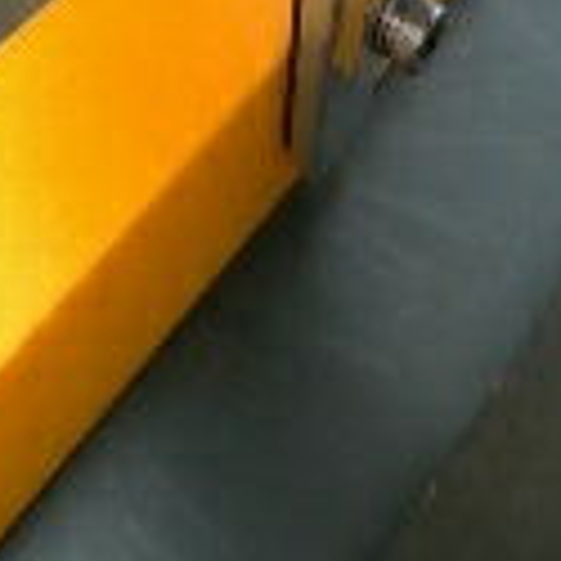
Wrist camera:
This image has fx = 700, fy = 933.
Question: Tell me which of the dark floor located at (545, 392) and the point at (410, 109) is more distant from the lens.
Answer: The point at (410, 109).

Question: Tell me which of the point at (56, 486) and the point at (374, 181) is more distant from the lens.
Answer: The point at (374, 181).

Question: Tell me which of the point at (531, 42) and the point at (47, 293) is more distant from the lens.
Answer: The point at (531, 42).

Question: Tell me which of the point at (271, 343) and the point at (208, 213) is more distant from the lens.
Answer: The point at (271, 343).

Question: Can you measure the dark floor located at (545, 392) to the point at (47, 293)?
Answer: 8.6 centimetres.

